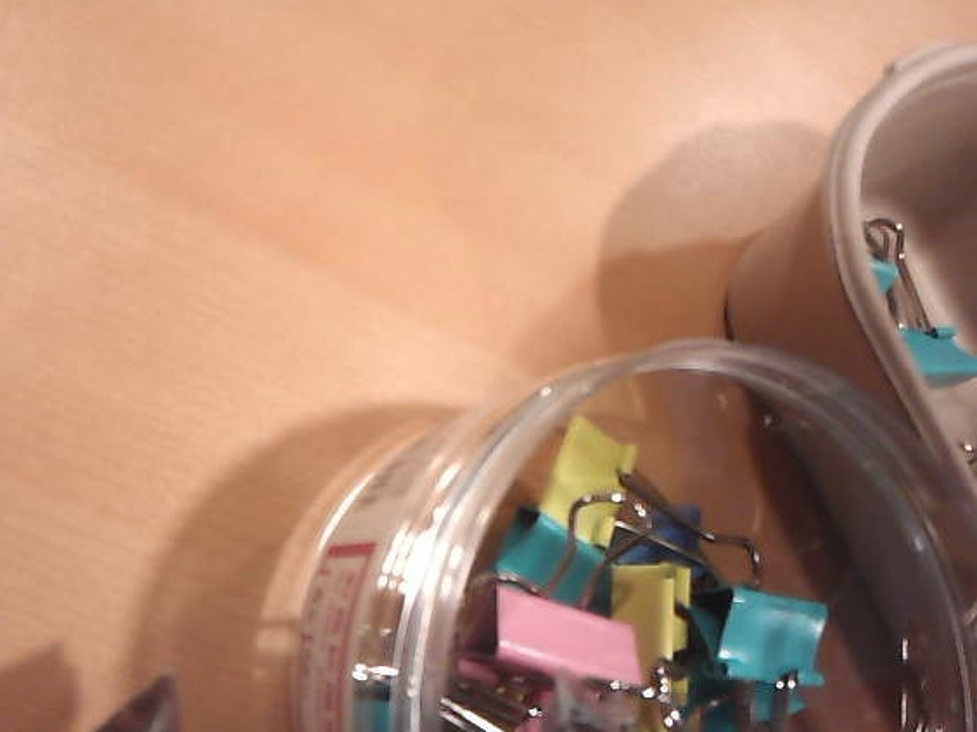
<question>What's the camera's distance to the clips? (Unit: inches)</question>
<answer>5.0 inches</answer>
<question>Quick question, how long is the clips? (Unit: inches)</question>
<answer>1.1 inches</answer>
